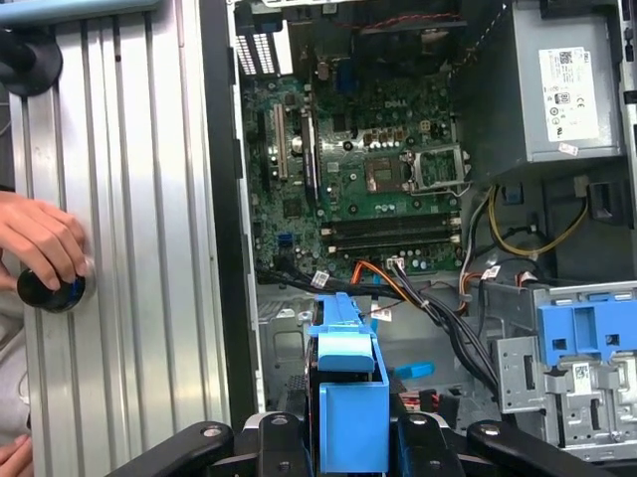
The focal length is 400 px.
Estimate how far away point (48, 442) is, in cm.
47.5
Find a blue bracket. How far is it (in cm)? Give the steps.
Pixel: (352, 407)
Endpoints: (320, 386), (388, 380)
Size in the image = √((388 − 320)² + (386 − 380)²) = 68 px
Real size ≈ 2.1 cm
Depth = focal length × real size ÷ size in the image = 400 × 2.1 ÷ 68 = 12.4 cm
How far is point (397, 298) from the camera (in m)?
0.413
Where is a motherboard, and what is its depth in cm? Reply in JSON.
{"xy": [356, 164], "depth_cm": 46.4}
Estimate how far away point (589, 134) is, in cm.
32.4
